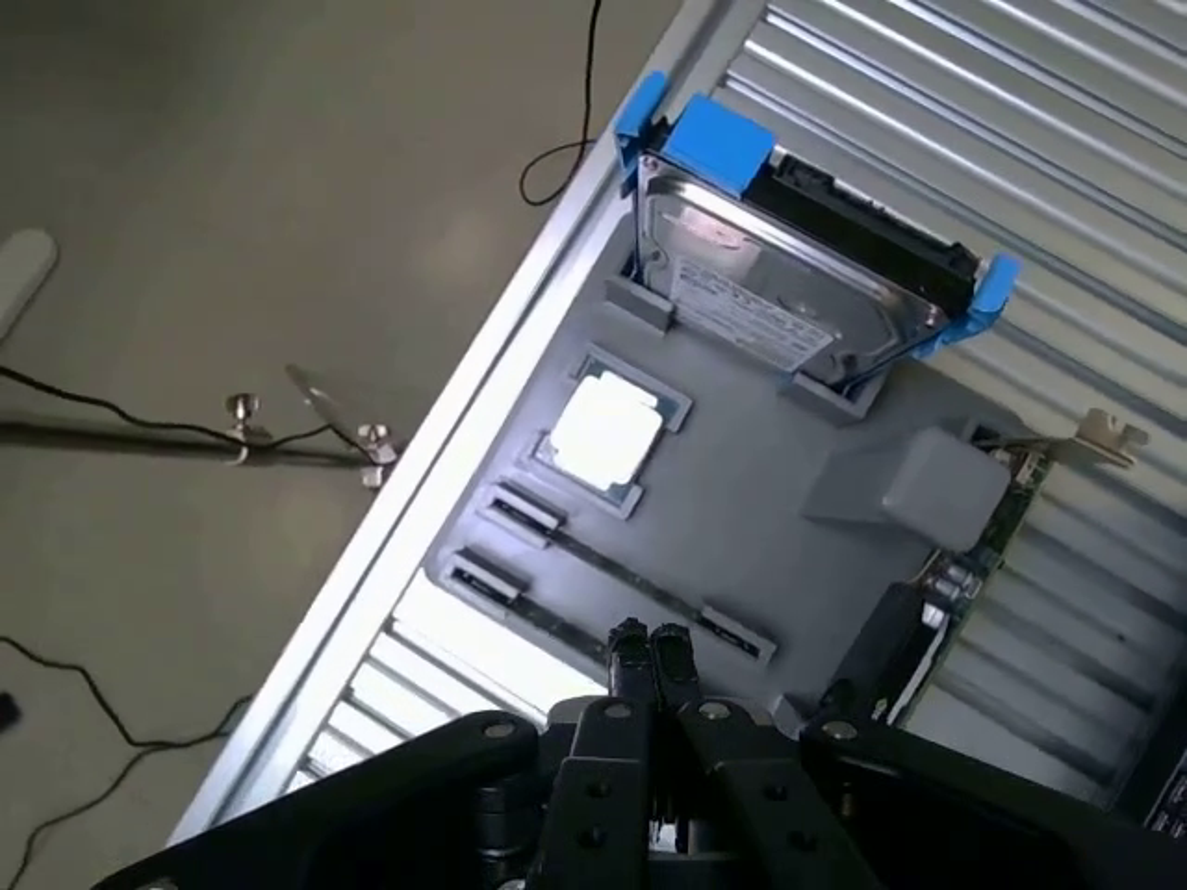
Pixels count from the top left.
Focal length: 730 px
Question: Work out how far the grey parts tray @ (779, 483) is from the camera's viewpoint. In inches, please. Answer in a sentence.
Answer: In this image, the depth of the grey parts tray @ (779, 483) is roughly 13.4 inches.

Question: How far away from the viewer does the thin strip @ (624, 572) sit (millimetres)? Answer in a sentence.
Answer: The distance from the camera to the thin strip @ (624, 572) is 337 millimetres.

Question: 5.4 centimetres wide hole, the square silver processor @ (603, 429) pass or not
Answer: yes

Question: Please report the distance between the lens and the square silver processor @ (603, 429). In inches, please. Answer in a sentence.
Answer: Looking through the camera, the square silver processor @ (603, 429) is about 13.1 inches away.

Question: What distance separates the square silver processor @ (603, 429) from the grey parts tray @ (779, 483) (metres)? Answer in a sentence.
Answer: The segment joining the square silver processor @ (603, 429) and the grey parts tray @ (779, 483) has a length of 0.086 metres.

